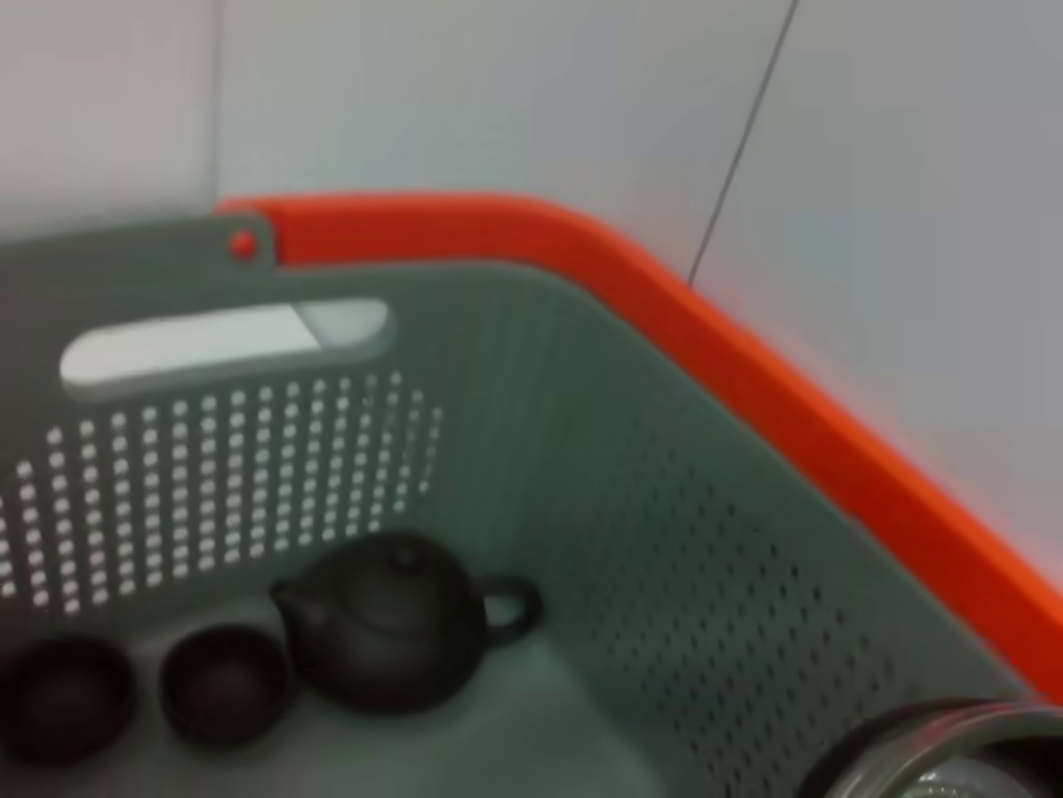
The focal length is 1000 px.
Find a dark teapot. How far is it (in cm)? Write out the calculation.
Position in the image: (389, 630)
Edge pixels: (364, 538), (453, 694)
Apparent size = √((453 − 364)² + (694 − 538)²) = 180 px
Actual size ≈ 7.1 cm
Distance from the camera = focal length × actual size / apparent size = 1000 × 7.1 / 180 = 39.4 cm
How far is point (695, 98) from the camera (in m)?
0.335
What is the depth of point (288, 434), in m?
0.379
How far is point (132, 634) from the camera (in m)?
0.393
